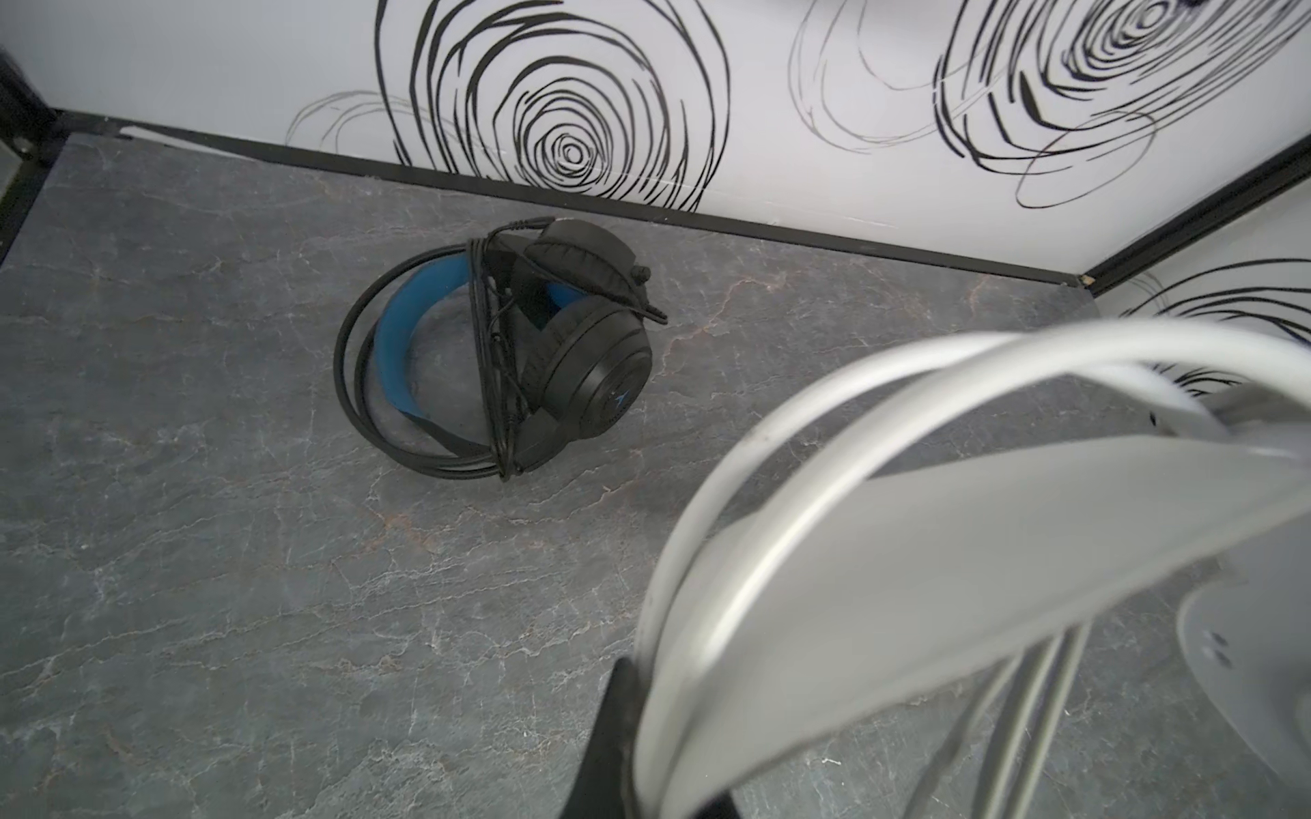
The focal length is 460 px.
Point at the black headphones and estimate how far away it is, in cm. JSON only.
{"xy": [571, 277], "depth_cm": 32.2}
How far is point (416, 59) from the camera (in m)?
0.376
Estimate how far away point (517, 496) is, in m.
0.344
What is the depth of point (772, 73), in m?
0.406
